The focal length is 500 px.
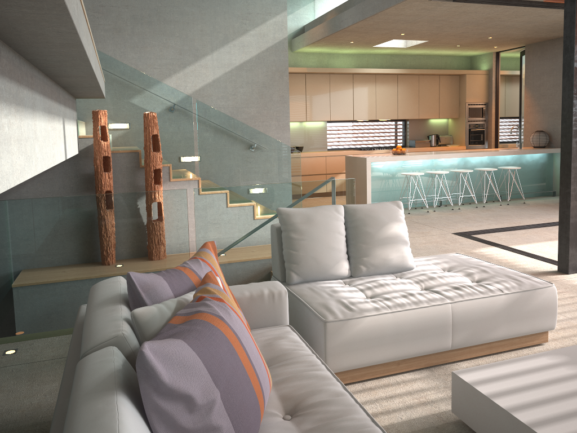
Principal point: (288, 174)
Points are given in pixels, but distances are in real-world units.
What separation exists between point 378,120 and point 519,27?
365 centimetres

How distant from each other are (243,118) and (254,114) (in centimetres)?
18

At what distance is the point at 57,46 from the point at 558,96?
9.50 metres

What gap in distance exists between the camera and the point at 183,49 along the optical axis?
6949 mm

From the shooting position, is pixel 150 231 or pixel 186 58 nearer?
pixel 150 231

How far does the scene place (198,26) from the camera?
6.99 m

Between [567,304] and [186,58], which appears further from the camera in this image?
[186,58]

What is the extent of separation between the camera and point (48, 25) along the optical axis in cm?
168

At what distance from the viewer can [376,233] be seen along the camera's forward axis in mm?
3411

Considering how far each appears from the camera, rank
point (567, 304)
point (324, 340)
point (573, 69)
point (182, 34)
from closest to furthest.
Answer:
point (324, 340) → point (567, 304) → point (573, 69) → point (182, 34)

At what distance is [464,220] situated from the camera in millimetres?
7246

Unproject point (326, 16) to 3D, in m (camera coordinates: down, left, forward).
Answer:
(-2.91, -0.70, 9.19)

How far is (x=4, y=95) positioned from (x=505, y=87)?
11512 mm

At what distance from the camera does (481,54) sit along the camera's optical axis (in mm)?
11257

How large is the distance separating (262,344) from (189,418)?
100 centimetres

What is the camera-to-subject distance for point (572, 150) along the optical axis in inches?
176

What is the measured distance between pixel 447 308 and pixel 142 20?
5.63m

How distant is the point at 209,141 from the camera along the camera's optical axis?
5.84 meters

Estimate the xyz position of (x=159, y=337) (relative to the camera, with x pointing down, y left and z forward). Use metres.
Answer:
(0.46, 0.37, 1.41)

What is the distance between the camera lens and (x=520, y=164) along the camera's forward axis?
9.22 meters

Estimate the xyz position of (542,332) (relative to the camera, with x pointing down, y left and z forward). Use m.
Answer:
(0.99, -1.60, 3.14)

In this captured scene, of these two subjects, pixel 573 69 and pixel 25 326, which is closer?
pixel 25 326

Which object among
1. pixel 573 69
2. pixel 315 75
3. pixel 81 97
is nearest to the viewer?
pixel 573 69
